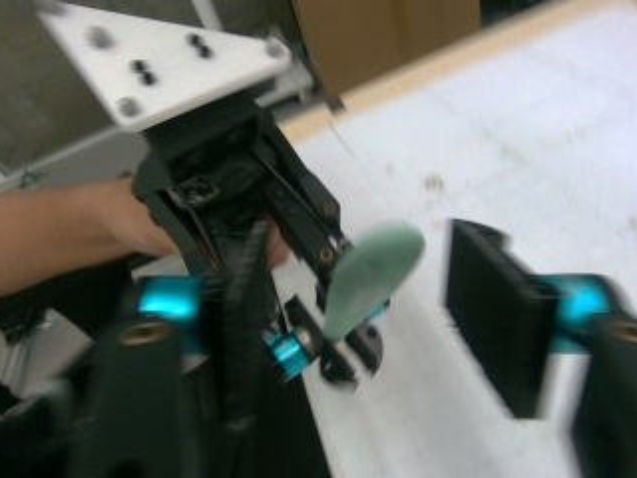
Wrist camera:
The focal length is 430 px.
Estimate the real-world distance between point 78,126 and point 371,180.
Around 244 cm.
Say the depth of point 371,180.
Around 44 cm.
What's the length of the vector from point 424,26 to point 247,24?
Around 91 cm.
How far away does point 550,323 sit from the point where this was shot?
Around 8 cm.
